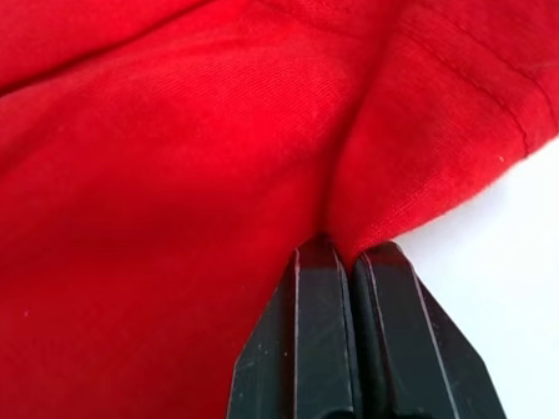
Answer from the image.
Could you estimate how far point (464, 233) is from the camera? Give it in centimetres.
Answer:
9.8
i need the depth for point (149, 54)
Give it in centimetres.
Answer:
10.8
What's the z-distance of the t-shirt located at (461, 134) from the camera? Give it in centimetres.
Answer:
7.7
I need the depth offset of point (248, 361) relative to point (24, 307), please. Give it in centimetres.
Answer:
-3.2
